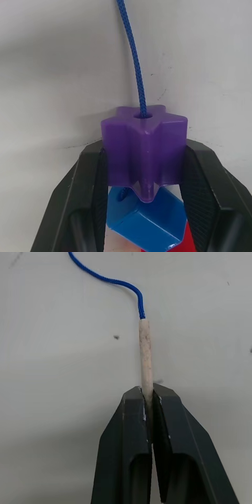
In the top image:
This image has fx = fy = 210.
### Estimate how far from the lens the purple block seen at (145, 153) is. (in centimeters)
The z-distance from the camera to the purple block seen at (145, 153) is 7.5 centimeters.

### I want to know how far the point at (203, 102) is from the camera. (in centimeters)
Measured from the camera, the point at (203, 102) is 9.8 centimeters away.

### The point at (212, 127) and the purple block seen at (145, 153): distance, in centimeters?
The purple block seen at (145, 153) lies at a distance from the point at (212, 127) of about 4.6 centimeters.

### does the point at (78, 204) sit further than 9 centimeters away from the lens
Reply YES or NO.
NO

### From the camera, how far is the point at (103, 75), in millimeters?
The camera is separated from the point at (103, 75) by 93 millimeters.

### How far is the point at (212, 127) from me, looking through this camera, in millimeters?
Relative to the camera, the point at (212, 127) sits at a depth of 103 millimeters.

